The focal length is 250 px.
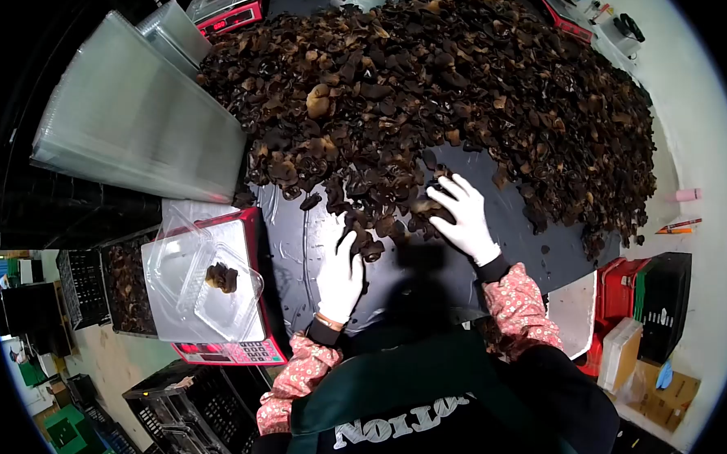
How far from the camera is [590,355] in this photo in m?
0.799

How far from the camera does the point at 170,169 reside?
11.47 inches

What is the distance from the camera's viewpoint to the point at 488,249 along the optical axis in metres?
0.416

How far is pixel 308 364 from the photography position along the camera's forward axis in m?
0.349

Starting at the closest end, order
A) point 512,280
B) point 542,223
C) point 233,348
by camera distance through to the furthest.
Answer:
point 512,280 < point 233,348 < point 542,223

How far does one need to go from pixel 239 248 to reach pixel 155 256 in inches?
8.63

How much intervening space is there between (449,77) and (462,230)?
303mm

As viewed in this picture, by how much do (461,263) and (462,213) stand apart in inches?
5.02

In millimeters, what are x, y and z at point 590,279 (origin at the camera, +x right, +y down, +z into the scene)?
(884, 190, 648)

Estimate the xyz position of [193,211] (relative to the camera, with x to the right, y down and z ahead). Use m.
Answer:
(-0.413, -0.042, 0.501)

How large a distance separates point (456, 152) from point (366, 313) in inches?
15.64

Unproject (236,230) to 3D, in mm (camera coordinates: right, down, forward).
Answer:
(-220, 5, 391)

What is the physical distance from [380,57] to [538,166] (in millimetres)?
399

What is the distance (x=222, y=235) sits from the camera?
38.9cm

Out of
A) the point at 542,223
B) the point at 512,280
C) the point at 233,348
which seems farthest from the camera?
the point at 542,223

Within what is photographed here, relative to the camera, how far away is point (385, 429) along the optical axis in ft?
0.588

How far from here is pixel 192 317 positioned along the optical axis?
0.371m

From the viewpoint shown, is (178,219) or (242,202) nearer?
(178,219)

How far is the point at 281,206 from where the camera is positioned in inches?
19.75

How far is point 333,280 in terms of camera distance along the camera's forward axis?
411 mm

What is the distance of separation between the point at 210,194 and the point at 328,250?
25.7 cm

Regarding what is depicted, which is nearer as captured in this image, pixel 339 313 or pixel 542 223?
pixel 339 313

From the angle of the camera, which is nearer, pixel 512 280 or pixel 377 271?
pixel 512 280
